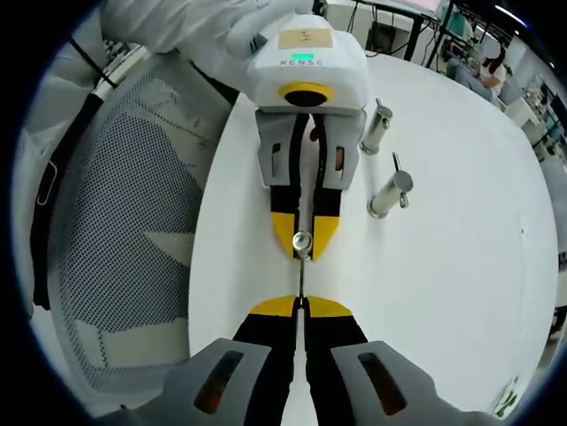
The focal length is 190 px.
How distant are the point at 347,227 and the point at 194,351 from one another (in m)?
0.225

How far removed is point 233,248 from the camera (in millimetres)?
186

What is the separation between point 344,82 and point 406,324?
21.7 centimetres

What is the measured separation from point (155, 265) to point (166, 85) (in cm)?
24.9

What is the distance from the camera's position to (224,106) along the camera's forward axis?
25.5 centimetres

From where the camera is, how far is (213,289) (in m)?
0.173

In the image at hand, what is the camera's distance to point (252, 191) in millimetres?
205

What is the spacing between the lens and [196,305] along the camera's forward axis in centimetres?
16.7

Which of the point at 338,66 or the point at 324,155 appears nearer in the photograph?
the point at 338,66

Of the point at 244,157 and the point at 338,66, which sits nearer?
the point at 338,66

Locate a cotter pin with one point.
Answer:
(301,277)

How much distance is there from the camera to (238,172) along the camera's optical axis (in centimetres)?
21.5

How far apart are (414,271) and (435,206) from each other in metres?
0.089

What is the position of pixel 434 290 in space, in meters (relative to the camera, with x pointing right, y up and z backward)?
(0.160, -0.086, -0.156)

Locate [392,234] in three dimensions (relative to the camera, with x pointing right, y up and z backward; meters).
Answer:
(0.105, -0.021, -0.181)

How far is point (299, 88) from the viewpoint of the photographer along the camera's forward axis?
75 millimetres

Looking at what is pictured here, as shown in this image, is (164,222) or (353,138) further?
(164,222)

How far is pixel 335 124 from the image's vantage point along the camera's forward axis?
0.128 meters
